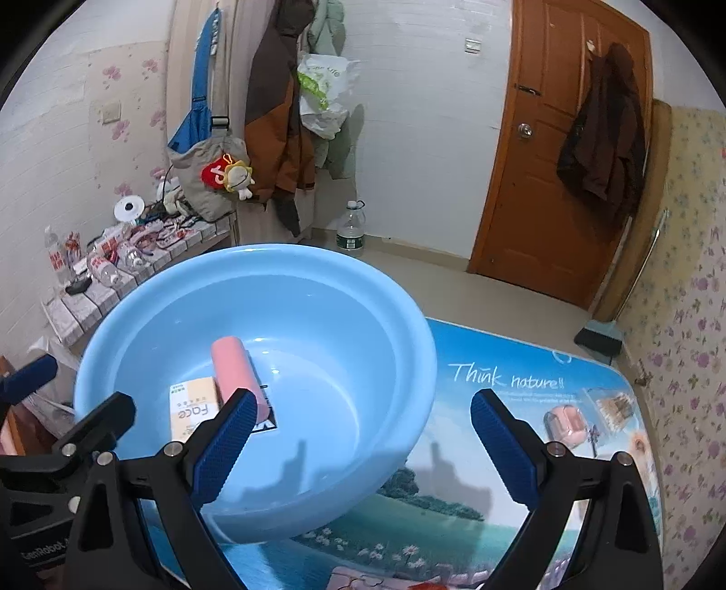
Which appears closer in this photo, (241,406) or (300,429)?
(241,406)

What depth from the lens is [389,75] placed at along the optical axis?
1044 mm

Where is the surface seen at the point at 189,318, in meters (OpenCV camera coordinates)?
(-0.170, 0.007, 0.234)

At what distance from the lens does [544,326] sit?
1.246m

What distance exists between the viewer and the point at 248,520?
0.258ft

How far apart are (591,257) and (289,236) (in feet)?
5.788

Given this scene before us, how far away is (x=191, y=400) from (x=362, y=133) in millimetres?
1523

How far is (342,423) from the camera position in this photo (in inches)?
8.58

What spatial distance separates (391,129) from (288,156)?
2.216ft

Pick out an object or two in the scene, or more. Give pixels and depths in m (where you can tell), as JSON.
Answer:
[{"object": "pink cylinder", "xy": [233, 368], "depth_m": 0.217}, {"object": "light blue basin", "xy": [399, 326], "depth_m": 0.199}, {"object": "small packet", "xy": [613, 406]}, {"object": "table", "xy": [455, 461], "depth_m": 0.198}]

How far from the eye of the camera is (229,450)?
0.079 m

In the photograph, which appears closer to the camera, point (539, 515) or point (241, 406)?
point (539, 515)

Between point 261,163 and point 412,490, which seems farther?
point 261,163

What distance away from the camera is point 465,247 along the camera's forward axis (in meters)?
1.518

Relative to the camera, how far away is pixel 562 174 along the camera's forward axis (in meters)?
1.025

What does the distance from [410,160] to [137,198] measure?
4.401 feet

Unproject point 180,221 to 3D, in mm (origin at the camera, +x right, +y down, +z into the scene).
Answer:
(-693, -338, 843)

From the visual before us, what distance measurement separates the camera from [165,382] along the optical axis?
207 mm
